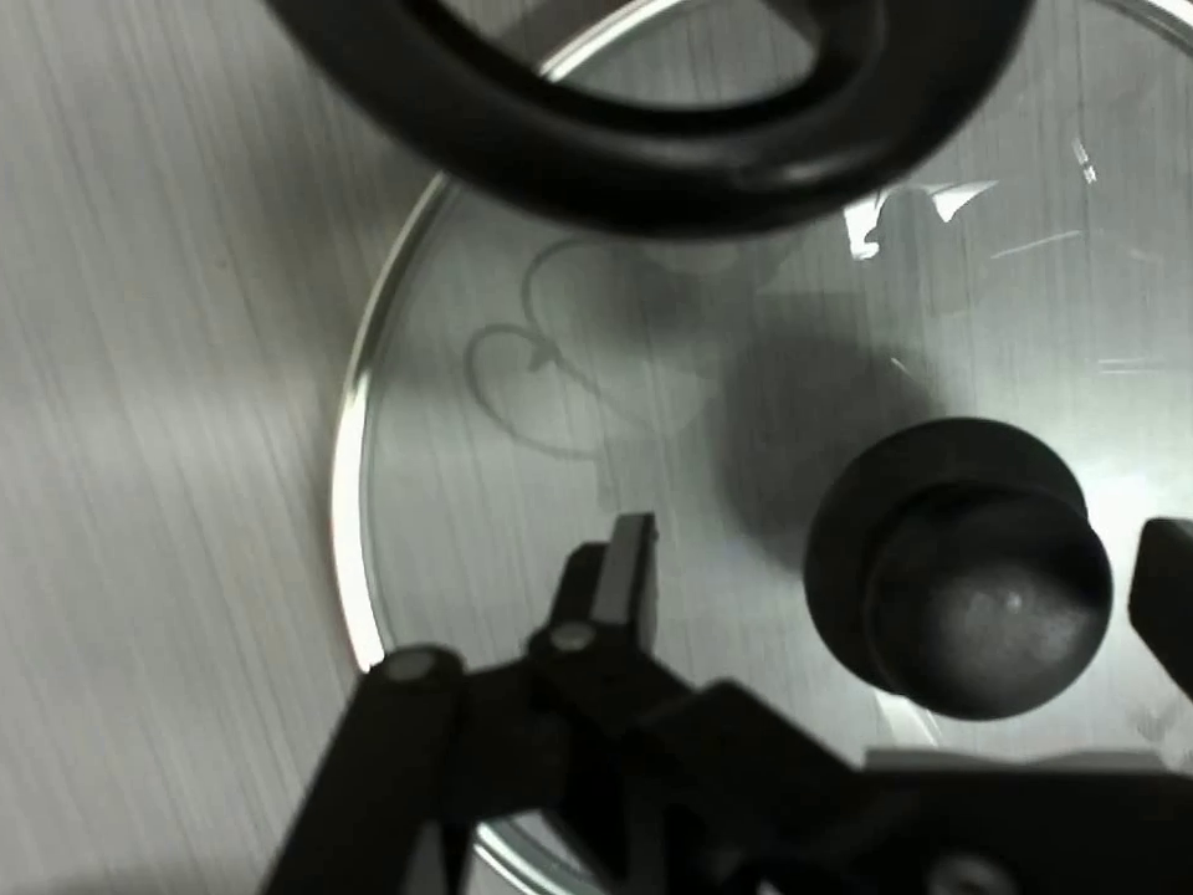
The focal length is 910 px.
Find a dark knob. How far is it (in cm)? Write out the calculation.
Pixel: (955, 563)
Opposite edges: (898, 433), (1009, 715)
Apparent span = √((1009 − 898)² + (715 − 433)²) = 303 px
Physical span ≈ 5.6 cm
Distance = focal length × physical span / apparent span = 910 × 5.6 / 303 = 16.8 cm
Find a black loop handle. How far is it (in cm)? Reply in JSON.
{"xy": [613, 165], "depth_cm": 8.0}
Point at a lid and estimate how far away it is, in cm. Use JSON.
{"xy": [1121, 287], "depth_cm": 20.8}
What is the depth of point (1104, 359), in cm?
21.2
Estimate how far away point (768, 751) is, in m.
0.090
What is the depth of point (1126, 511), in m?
0.222
